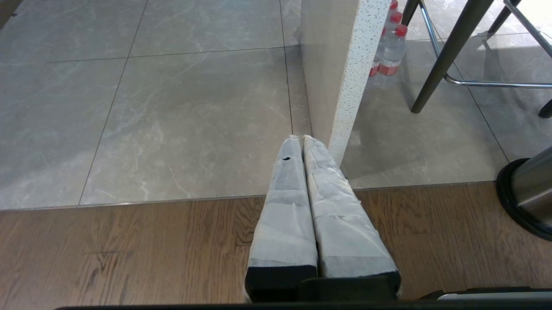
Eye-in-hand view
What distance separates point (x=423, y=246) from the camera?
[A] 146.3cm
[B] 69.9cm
B
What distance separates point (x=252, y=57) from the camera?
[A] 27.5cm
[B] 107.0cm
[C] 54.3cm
B
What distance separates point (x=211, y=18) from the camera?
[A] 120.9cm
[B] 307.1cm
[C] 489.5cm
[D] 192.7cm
A
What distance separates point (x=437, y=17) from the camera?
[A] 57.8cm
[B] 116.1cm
B
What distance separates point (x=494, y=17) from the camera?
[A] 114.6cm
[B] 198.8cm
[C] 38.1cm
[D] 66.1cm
A
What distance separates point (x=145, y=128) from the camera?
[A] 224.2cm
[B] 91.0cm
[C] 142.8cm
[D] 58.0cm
B
